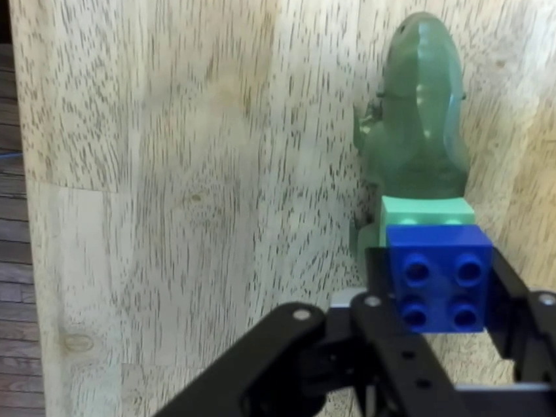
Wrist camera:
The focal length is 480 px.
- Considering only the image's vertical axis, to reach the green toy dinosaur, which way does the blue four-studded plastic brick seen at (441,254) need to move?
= up
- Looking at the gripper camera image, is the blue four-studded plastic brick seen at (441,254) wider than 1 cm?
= Yes
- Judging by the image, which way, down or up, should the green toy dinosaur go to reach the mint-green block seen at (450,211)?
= down
